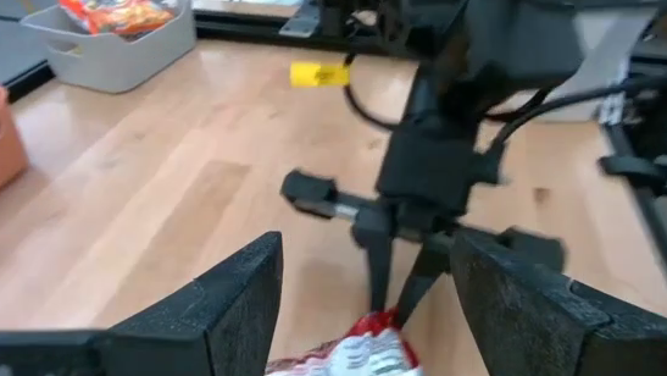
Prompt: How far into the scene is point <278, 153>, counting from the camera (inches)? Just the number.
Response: 16.8

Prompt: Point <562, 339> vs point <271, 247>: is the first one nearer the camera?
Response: yes

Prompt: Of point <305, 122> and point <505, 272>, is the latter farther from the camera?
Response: no

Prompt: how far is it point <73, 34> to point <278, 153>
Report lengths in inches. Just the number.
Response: 11.4

